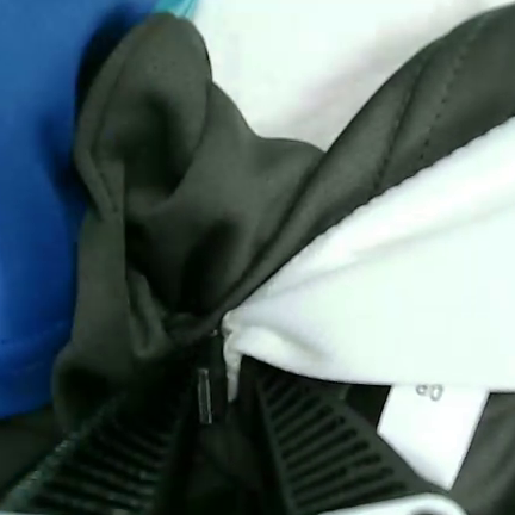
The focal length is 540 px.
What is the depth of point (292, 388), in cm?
10.9
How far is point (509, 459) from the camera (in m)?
0.112
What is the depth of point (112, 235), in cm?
11.1
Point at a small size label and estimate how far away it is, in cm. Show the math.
Position in the image: (429, 422)
Edge pixels: (384, 409), (469, 440)
Size in pixels = sqrt((469 - 384)^2 + (440 - 409)^2) = 90 px
True size ≈ 1.8 cm
Depth = focal length * true size / size in pixels = 540 * 1.8 / 90 = 10.8 cm
